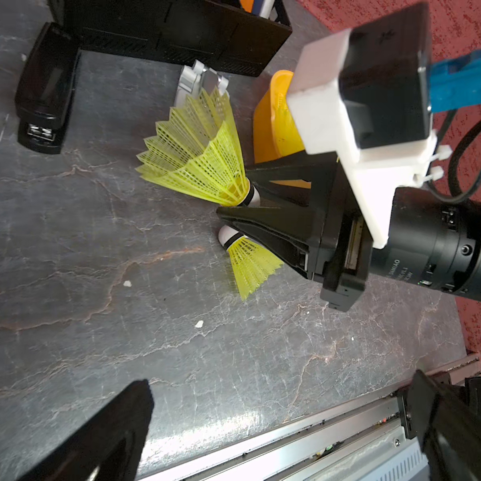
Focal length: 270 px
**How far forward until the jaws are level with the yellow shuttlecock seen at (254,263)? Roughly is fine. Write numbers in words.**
two hundred five millimetres

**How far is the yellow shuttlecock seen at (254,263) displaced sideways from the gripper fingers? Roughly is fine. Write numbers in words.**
left by thirty-one millimetres

